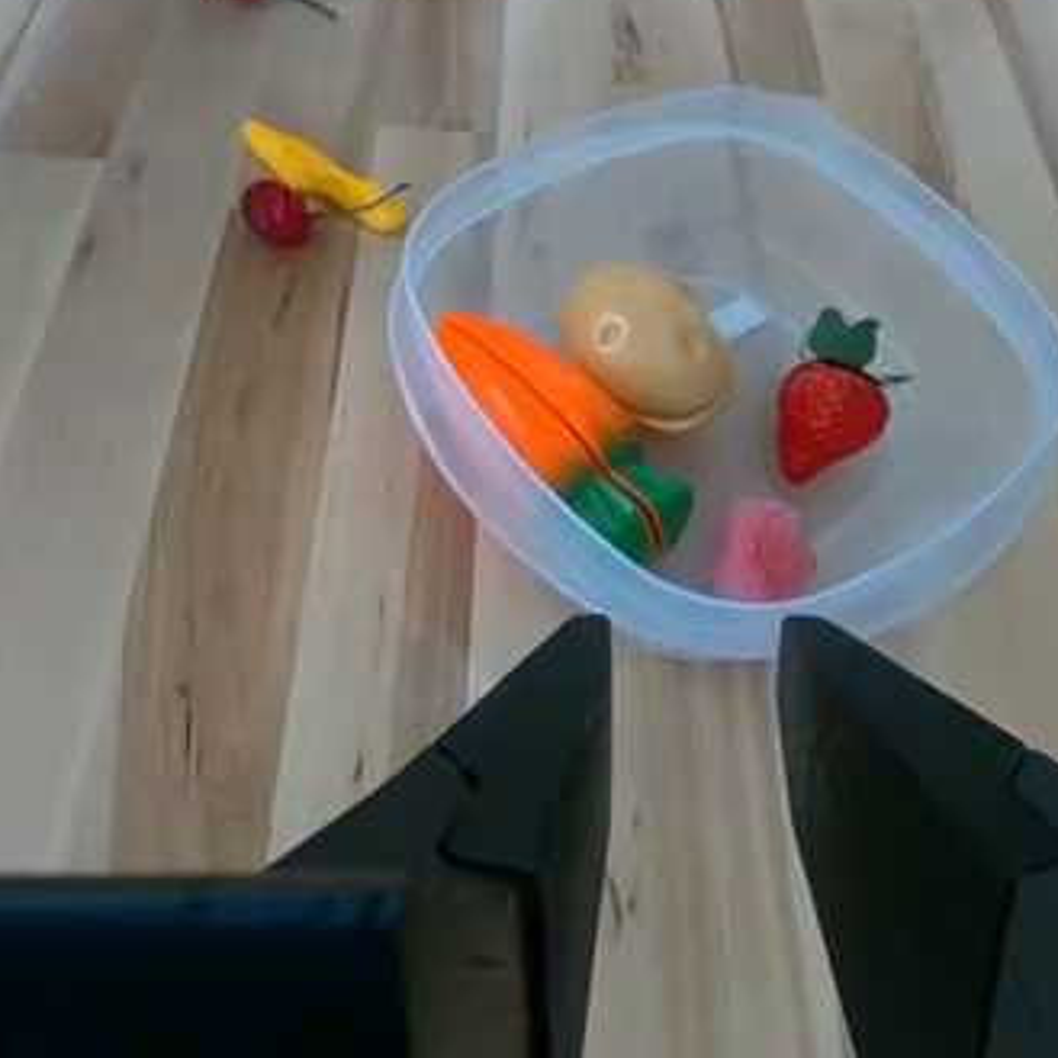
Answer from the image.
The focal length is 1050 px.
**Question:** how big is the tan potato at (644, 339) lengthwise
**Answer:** approx. 54 mm

